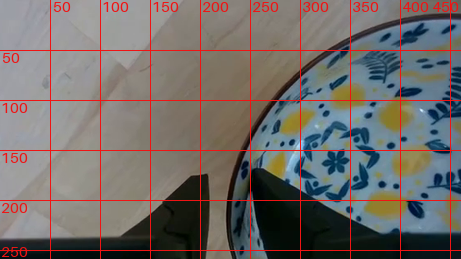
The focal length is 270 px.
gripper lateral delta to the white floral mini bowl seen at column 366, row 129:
Right: 6.5cm
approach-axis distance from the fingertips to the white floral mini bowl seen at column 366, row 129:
1.9cm
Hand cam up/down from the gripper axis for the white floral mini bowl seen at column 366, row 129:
Up
